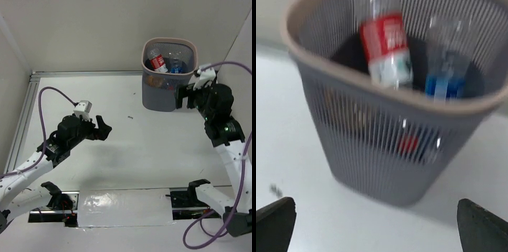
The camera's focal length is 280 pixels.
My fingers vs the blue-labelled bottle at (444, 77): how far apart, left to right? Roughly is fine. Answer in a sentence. I'd say 9 cm to the right.
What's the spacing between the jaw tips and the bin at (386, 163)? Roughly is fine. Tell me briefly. Estimated at 21 cm.
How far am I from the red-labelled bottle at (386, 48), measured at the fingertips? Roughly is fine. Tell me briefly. Around 28 cm, I'd say.
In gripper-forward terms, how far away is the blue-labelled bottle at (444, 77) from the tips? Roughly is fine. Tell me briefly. Close to 28 cm.
